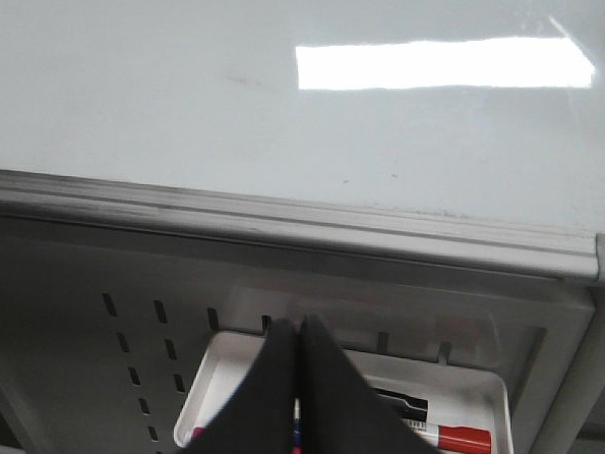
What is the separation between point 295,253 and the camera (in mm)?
293

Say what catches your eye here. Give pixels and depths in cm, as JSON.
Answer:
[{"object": "whiteboard", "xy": [174, 97], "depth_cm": 25.7}]

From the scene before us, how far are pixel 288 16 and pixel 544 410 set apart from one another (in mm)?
295

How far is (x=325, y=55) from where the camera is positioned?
0.817 ft

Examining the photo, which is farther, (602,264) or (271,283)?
(271,283)

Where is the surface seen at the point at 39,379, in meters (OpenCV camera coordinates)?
(-0.234, 0.135, 0.447)

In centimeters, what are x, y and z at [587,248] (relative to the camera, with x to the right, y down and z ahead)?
(12.6, 1.0, 22.4)

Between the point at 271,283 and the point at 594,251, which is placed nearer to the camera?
the point at 594,251

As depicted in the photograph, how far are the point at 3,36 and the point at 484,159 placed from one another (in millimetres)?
267

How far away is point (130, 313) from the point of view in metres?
0.37

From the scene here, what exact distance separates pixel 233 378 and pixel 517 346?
0.632 feet

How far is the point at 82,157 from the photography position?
0.849 ft

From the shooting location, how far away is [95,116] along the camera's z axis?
26.2 cm

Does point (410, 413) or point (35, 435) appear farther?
point (35, 435)

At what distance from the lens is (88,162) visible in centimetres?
25.7

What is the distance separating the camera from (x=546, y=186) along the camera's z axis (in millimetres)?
228

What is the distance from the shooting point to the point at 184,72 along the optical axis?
0.26 metres

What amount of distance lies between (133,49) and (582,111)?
0.22 meters
